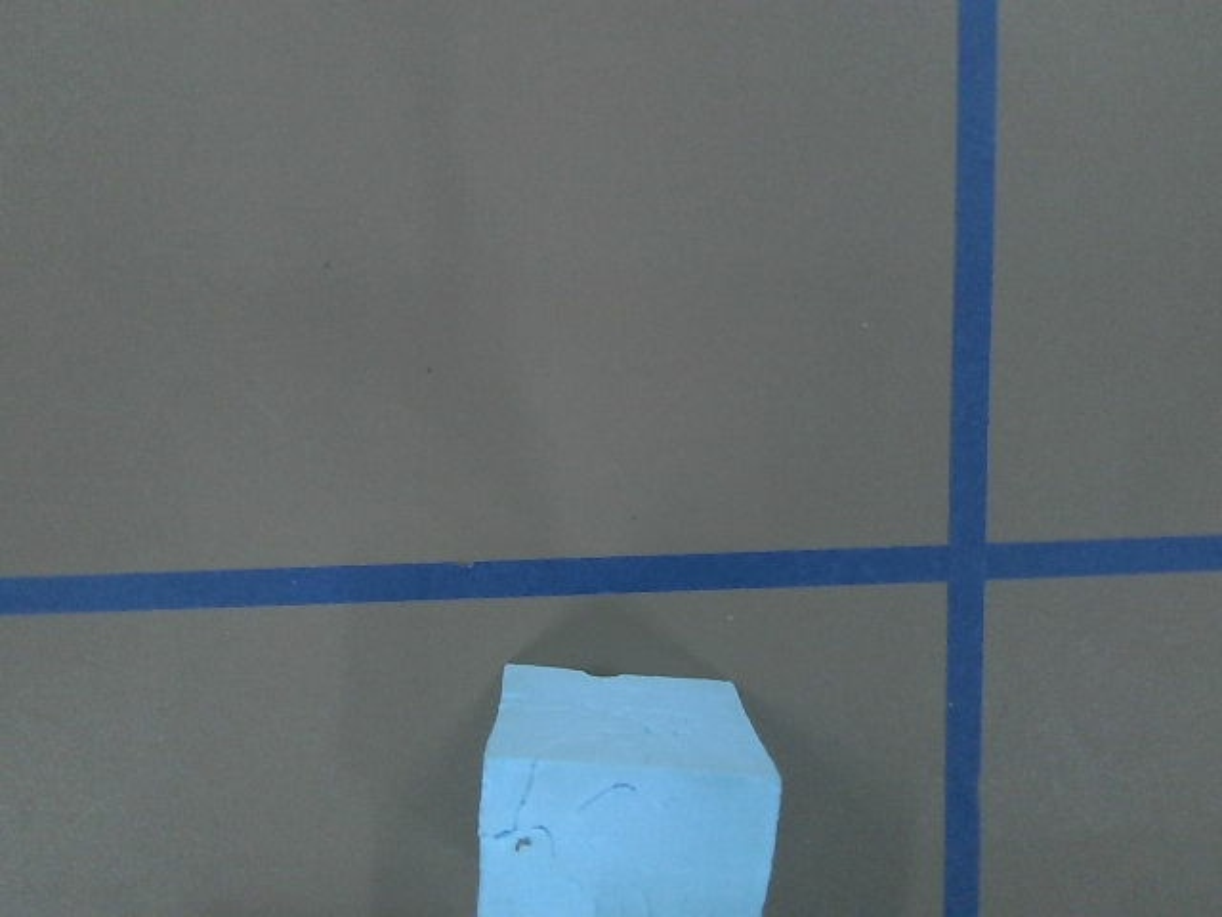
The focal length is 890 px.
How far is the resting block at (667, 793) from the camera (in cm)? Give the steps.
Physical size ≈ 6.0 cm
Edge pixels: (482, 790), (780, 796)
Size in the image = √((780 - 482)² + (796 - 790)²) = 298 px
Distance = focal length · physical size / size in the image = 890 · 6.0 / 298 = 17.9 cm
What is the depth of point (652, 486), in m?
0.232
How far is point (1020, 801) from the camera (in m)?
0.244
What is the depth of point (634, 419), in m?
0.230
